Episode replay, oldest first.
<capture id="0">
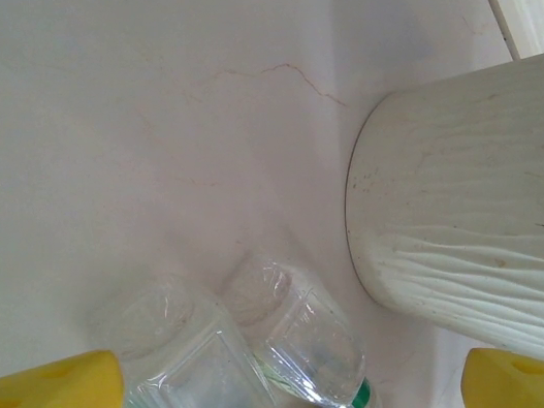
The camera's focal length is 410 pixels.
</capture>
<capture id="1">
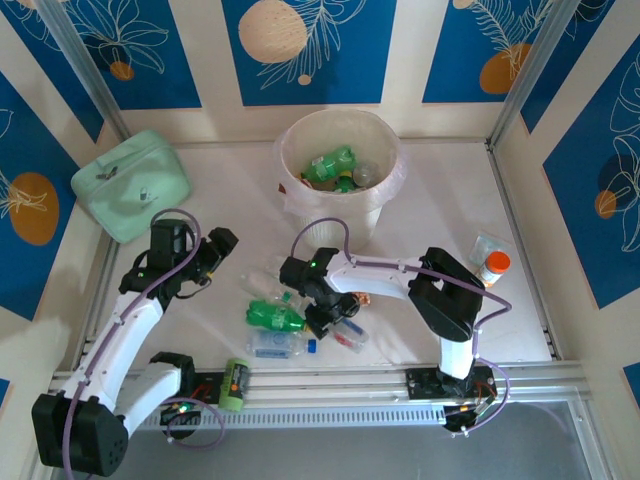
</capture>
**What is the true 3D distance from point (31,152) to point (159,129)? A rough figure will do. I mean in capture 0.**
64 mm.

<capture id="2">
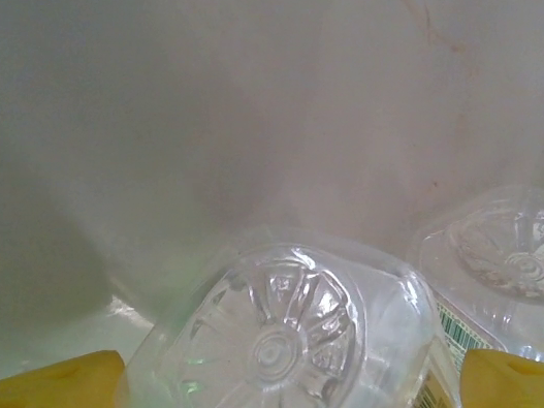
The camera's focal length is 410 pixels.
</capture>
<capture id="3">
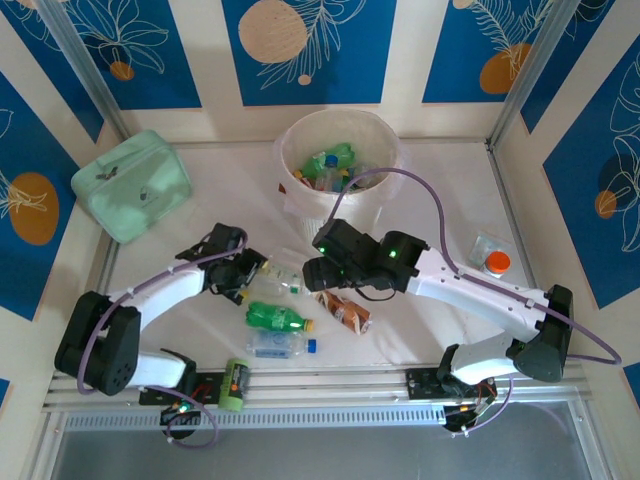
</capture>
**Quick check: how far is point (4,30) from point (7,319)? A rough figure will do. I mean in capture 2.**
60 mm.

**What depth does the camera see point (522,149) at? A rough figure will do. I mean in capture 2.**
144 mm.

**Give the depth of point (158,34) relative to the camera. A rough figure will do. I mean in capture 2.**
79 mm.

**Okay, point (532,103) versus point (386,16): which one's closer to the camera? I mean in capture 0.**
Point (532,103).

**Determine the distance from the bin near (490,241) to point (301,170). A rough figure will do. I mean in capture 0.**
134 mm.

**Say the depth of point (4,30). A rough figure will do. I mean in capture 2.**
69 mm.

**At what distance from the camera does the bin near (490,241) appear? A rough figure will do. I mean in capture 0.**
240 mm.

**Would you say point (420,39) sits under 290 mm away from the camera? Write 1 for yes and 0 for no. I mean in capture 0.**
0

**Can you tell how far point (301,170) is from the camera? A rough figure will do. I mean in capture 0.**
299 mm.

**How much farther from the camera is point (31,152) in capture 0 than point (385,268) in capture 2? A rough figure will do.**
46 mm.

